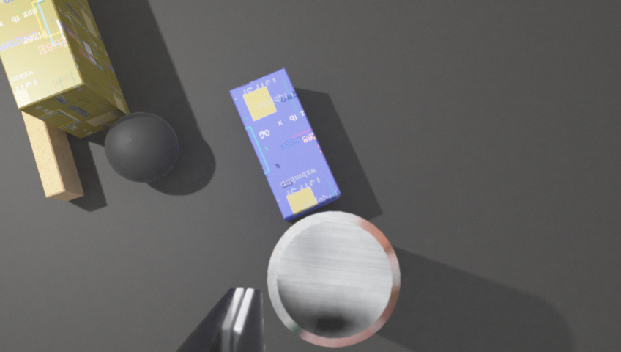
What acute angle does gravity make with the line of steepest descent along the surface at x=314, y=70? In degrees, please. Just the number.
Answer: 90
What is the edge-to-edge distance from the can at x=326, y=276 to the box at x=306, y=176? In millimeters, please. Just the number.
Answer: 9
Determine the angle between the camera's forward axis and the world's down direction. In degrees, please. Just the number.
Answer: 8
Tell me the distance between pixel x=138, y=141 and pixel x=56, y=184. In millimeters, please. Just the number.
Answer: 63
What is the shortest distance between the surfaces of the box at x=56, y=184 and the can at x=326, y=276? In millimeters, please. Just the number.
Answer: 140
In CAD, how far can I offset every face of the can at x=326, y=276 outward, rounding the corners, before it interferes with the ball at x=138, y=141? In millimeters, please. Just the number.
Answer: 88
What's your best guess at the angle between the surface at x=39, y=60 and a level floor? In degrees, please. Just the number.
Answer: 0
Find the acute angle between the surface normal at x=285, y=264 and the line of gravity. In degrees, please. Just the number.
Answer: 0
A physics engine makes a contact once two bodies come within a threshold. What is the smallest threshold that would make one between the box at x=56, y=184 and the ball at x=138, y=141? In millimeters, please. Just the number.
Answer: 30
